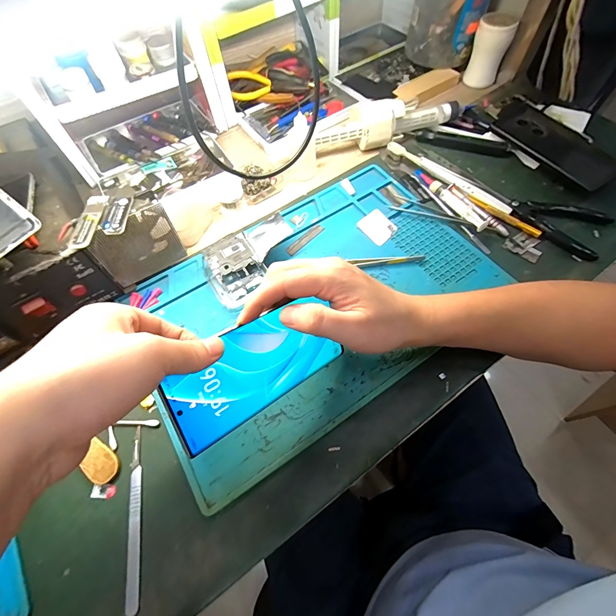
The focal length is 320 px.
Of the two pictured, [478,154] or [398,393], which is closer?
[398,393]

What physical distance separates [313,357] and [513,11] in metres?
0.63

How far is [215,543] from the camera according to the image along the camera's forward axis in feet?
0.82

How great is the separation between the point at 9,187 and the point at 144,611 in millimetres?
384

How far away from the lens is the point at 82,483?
273 mm

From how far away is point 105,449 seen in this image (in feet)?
0.93

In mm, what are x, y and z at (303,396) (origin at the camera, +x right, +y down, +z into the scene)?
(-5, 84, 301)

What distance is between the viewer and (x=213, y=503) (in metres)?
0.26

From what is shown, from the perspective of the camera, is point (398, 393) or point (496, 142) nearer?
point (398, 393)

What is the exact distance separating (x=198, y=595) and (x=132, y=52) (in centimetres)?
59.4

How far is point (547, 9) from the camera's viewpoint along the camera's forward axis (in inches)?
17.33

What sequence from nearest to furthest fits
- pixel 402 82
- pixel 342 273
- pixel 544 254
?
1. pixel 342 273
2. pixel 544 254
3. pixel 402 82

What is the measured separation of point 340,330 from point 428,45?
55.4 centimetres

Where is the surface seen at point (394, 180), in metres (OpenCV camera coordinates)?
(0.116, -0.171, 0.429)

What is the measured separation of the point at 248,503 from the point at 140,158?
0.45m

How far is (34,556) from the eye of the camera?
0.823ft

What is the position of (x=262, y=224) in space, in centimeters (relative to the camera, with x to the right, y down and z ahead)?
(-5.2, -9.6, 36.7)

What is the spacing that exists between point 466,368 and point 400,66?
54.3 centimetres

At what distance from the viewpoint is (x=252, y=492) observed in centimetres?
26.3

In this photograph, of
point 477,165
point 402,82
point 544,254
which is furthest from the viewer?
point 402,82

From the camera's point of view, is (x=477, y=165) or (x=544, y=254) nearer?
(x=544, y=254)

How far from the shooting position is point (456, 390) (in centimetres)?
29.7

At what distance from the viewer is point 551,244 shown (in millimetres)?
366
